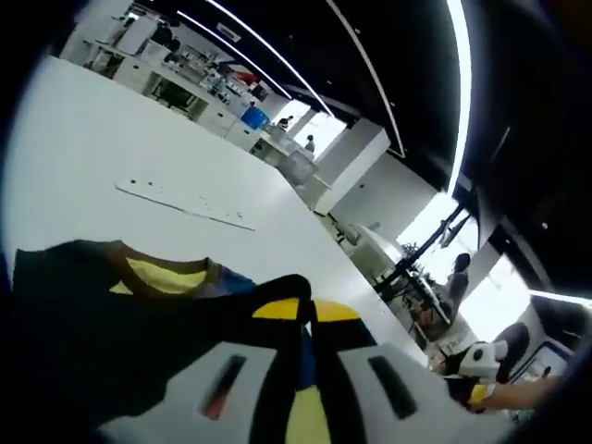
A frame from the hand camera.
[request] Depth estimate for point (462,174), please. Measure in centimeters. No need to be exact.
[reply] It's 288 cm away.
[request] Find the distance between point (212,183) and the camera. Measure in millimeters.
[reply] Roughly 414 mm.
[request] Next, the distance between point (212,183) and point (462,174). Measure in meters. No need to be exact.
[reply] Around 4.24 m, point to point.
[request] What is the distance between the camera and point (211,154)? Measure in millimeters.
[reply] Approximately 552 mm.
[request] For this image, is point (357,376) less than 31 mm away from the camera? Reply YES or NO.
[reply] NO
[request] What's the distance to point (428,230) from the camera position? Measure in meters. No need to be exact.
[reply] Maybe 4.07 m.
